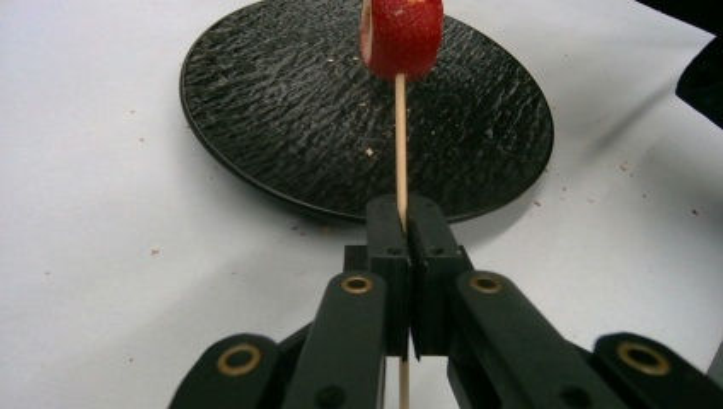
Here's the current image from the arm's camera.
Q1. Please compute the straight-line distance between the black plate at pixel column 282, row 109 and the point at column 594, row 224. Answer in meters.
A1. The distance from the black plate at pixel column 282, row 109 to the point at column 594, row 224 is 0.18 m.

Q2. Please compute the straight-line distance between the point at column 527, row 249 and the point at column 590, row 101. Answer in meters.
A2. The distance from the point at column 527, row 249 to the point at column 590, row 101 is 0.16 m.

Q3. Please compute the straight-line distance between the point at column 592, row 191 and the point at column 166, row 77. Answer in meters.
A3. The distance from the point at column 592, row 191 to the point at column 166, row 77 is 0.26 m.

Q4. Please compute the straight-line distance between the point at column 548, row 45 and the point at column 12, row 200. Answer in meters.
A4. The distance from the point at column 548, row 45 to the point at column 12, row 200 is 0.38 m.

